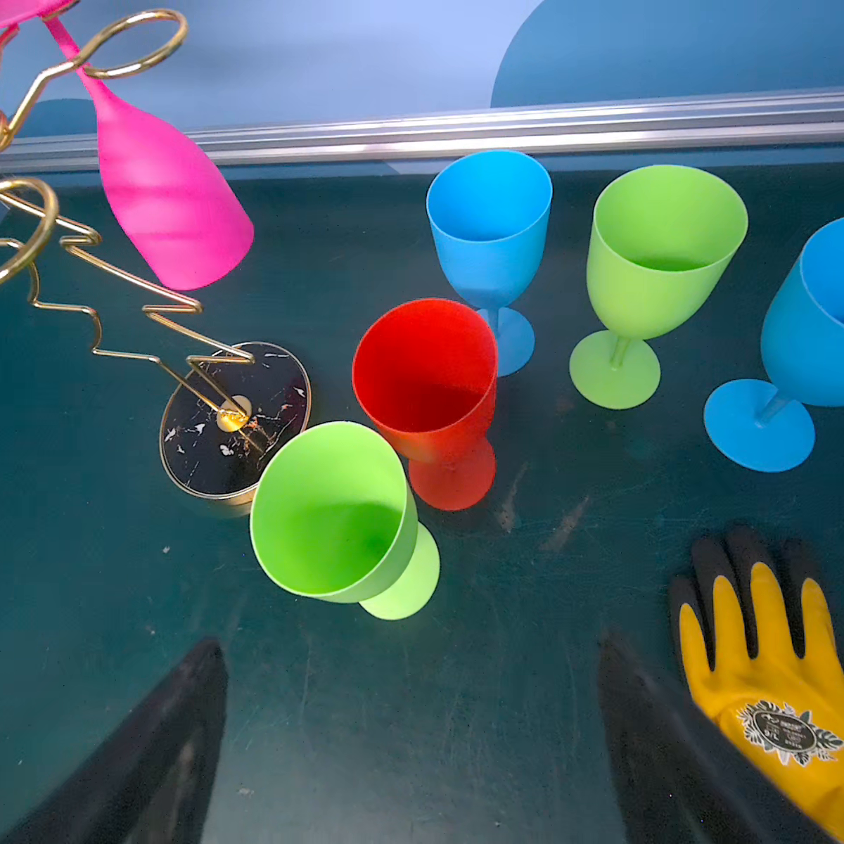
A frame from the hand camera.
> Must the jaws be moved left so they line up with the yellow glove?
A. Yes B. No
B
> After going 5 centimetres forward, am I still short of the yellow glove?
A. No B. Yes
B
> How much up or down, in gripper terms, separates the jaws' aim from the yellow glove?
A. 18.2 centimetres up B. 18.2 centimetres down
B
